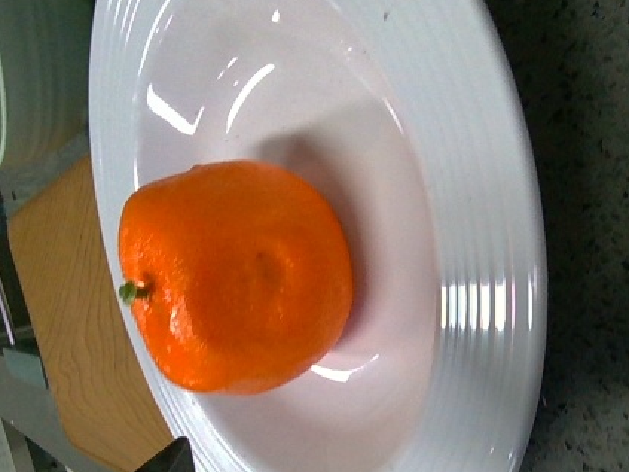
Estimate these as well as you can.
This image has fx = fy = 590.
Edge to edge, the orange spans 2.7 inches.
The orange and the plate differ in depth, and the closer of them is the plate.
